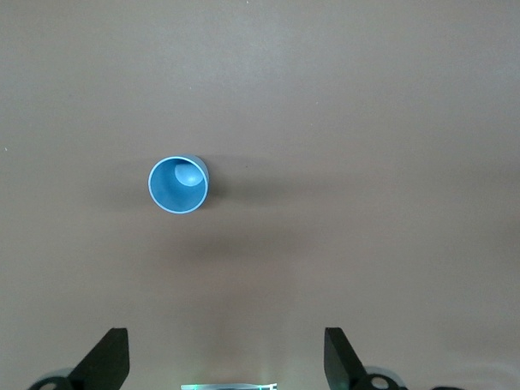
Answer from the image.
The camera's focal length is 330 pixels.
**Question:** How far does the blue cup lie from the point of view of this shot, in mm?
**Answer:** 541

**Question:** Tell me the horizontal and vertical moves to align the end effector with the blue cup. Use mm.
**Answer:** 104 to the left, 77 up

